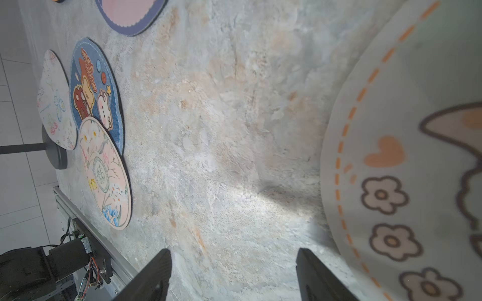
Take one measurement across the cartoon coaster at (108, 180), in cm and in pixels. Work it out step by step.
Real size ≈ 18.3 cm
Opposite edges: (86, 117), (124, 228)
Size in pixels = √((124 − 86)² + (228 − 117)²) = 117 px
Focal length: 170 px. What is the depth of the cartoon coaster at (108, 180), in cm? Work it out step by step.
Depth = focal length × real size / size in pixels = 170 × 18.3 / 117 = 26.6 cm
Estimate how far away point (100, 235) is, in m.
0.365
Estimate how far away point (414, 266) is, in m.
0.081
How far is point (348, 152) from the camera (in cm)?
8.7
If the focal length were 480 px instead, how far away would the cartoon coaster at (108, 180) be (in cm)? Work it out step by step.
Depth = focal length × real size / size in pixels = 480 × 18.3 / 117 = 75.1 cm
